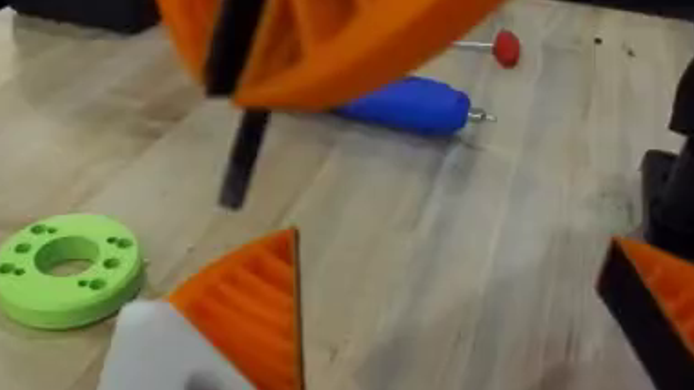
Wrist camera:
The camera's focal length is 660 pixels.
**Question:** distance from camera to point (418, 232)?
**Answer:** About 477 millimeters.

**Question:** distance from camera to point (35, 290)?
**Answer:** About 363 millimeters.

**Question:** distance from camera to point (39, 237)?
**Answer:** About 400 millimeters.

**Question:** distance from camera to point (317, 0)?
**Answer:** About 92 millimeters.

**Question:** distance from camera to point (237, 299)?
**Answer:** About 163 millimeters.

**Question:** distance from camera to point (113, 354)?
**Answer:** About 137 millimeters.

